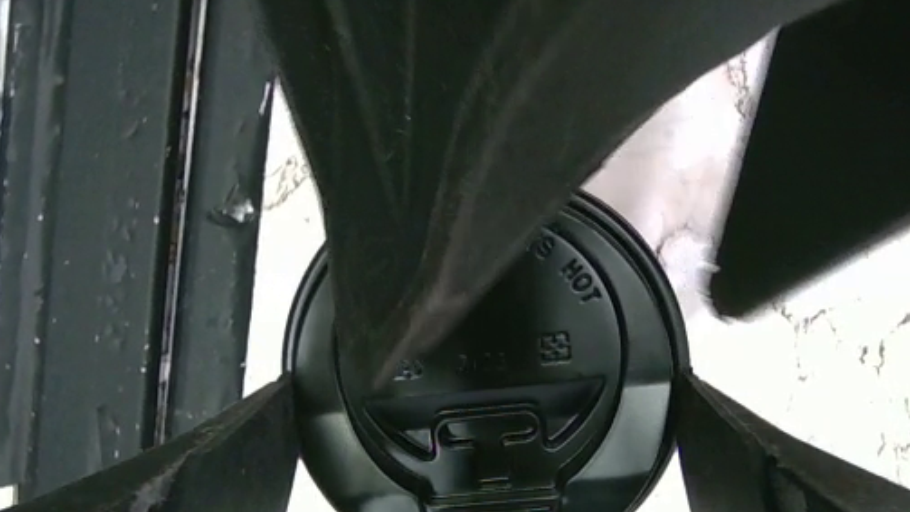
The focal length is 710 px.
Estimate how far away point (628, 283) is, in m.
0.146
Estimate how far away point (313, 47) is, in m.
0.085
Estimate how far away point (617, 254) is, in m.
0.146
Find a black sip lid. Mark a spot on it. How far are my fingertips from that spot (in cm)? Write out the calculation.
Where the fingertips would meet: at (487, 400), depth ≈ 14.9 cm
Black sip lid: at (509, 445), depth ≈ 14.4 cm
Ahead = object depth - fingertip depth = 14.4 - 14.9 = -0.5 cm
Right of the fingertips ≈ 0.5 cm
Down from the fingertips ≈ 0.9 cm
Total distance = √(ahead² + right² + down²) = √((-0.5)² + 0.5² + 0.9²) = 1.1 cm
